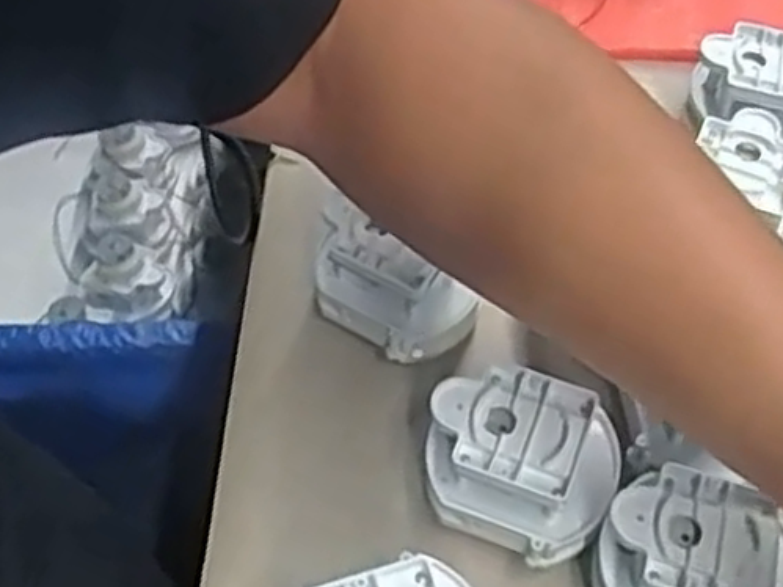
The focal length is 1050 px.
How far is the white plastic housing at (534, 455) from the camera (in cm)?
38.7
